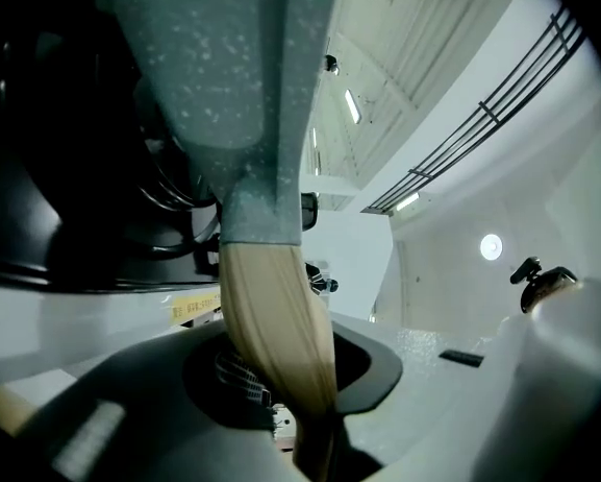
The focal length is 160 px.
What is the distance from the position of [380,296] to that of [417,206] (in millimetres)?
3736

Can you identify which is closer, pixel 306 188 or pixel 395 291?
pixel 306 188

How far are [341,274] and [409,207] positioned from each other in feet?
11.353

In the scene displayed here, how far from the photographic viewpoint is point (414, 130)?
1.387m

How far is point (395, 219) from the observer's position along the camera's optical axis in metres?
5.251

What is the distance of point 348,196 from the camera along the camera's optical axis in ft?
10.781

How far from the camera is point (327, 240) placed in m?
3.529

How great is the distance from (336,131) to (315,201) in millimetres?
4335

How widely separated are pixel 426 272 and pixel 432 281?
38.6 centimetres

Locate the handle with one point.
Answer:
(271,326)

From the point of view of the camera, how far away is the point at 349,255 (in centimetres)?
359.6

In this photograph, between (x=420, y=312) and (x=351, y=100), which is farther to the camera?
(x=420, y=312)

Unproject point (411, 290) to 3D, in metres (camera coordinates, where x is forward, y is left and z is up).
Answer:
(4.869, -3.954, -1.768)

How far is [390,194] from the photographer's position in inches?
126.53

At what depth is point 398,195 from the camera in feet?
10.624

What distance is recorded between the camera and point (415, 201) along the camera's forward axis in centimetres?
434.8

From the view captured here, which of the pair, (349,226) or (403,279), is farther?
(403,279)

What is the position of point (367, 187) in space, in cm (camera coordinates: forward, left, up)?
(263.9, -120.4, 95.7)
